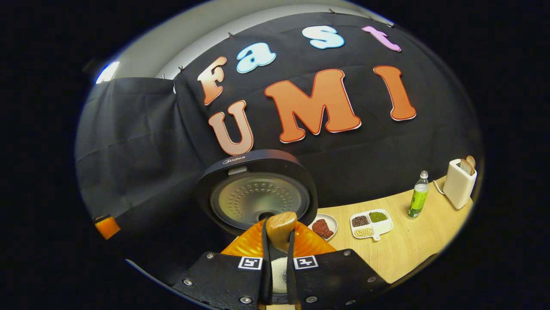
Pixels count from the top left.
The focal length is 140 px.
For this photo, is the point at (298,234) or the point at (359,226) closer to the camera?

The point at (298,234)

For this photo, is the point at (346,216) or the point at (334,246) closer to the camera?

The point at (334,246)

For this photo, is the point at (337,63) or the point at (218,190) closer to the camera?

The point at (218,190)

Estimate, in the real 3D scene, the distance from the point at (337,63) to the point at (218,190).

Roughly 0.678 m

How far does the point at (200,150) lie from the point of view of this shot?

Roughly 0.858 m

